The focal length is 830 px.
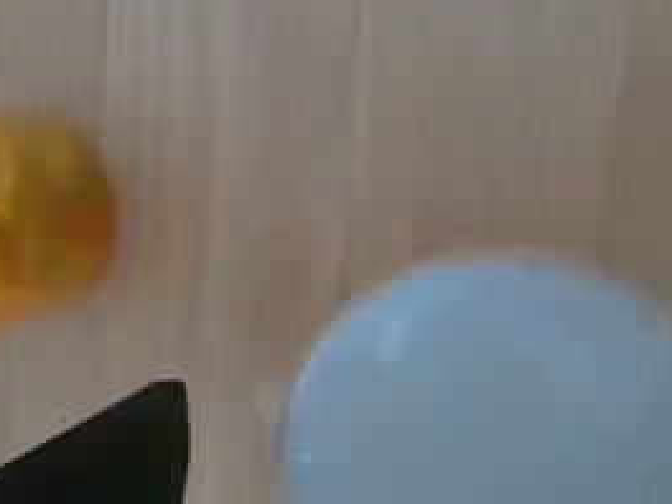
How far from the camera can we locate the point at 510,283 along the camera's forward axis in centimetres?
8.6

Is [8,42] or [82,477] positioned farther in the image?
[8,42]

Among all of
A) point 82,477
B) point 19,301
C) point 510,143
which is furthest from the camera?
point 510,143

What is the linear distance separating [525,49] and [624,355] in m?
0.075

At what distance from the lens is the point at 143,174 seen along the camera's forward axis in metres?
0.155

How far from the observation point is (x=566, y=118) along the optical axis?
0.473 feet

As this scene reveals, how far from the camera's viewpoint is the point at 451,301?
86 mm

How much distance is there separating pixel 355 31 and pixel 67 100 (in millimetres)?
55

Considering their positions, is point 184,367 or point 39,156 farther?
point 184,367

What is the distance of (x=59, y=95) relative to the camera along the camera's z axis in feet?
0.511

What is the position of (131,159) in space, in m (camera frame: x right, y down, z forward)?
(-0.038, -0.017, 0.155)

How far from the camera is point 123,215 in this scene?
0.514 feet

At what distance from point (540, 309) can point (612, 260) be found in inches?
2.64

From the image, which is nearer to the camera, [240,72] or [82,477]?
[82,477]

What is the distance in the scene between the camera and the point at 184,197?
0.155 m

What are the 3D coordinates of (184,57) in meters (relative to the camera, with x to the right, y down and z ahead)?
(-0.027, -0.035, 0.152)

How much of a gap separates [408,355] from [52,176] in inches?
2.98

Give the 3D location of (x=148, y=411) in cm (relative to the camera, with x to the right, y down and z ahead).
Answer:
(-2.2, 1.8, 9.5)

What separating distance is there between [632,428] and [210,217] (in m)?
0.092

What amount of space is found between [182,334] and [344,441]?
7.7 centimetres

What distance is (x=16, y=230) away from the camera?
12.0 centimetres

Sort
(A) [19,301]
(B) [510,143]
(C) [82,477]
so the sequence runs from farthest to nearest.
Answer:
(B) [510,143] → (A) [19,301] → (C) [82,477]

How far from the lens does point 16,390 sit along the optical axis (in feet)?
0.538
